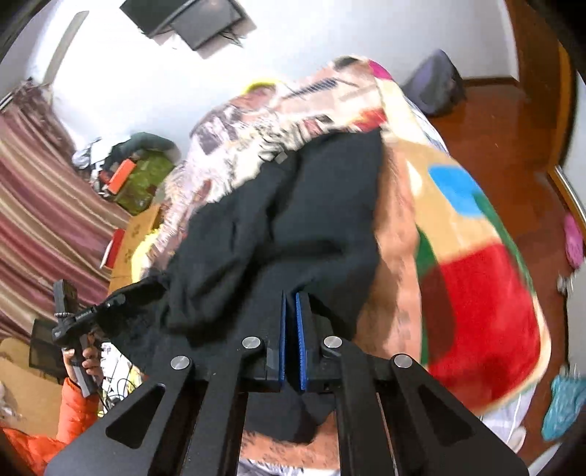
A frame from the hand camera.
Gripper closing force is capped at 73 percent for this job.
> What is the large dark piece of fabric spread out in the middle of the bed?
It looks like a dark garment or cloth.
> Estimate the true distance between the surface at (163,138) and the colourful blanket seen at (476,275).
about 2017 mm
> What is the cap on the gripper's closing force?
The closing force is capped at 73 percent.
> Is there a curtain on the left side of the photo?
Yes, a striped curtain hangs on the left side.
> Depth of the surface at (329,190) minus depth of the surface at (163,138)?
about -1255 mm
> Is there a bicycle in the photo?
No, there isn't.
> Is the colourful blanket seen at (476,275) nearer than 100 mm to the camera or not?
no
